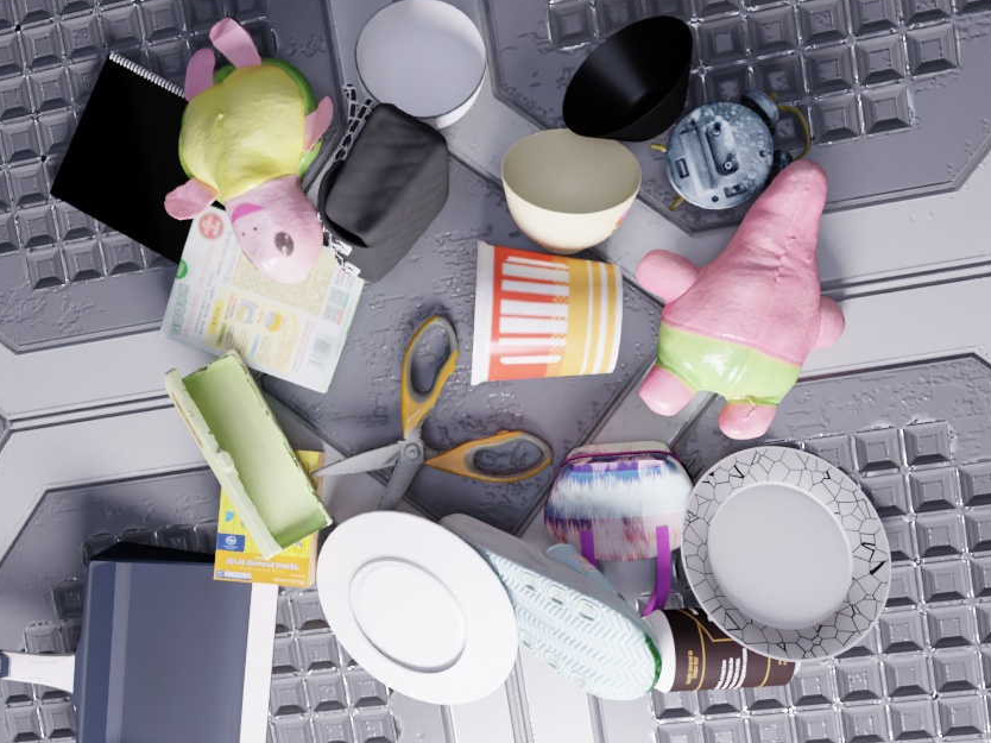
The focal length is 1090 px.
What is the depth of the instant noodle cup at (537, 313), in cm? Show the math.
Edges: (474, 312), (622, 312)
Physical span across the line of sight ~ 12.9 cm
Span in pixels = 622 - 474 = 148 px
Depth = focal length * physical span / span in pixels = 1090 * 12.9 / 148 = 95.0 cm
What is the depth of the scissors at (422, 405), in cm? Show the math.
Edges: (442, 315), (326, 478)
Physical span across the line of sight ~ 18.5 cm
Span in pixels = sqrt((442 - 326)**2 + (478 - 315)**2) = 200 px
Depth = focal length * physical span / span in pixels = 1090 * 18.5 / 200 = 100.8 cm
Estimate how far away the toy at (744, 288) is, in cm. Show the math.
Edges: (764, 191), (764, 434)
Physical span across the line of sight ~ 20.6 cm
Span in pixels = 434 - 191 = 243 px
Depth = focal length * physical span / span in pixels = 1090 * 20.6 / 243 = 92.4 cm
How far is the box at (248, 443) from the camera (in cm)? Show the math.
Edges: (199, 369), (298, 542)
Physical span across the line of sight ~ 18.1 cm
Span in pixels = sqrt((298 - 199)**2 + (542 - 369)**2) = 199 px
Depth = focal length * physical span / span in pixels = 1090 * 18.1 / 199 = 99.1 cm
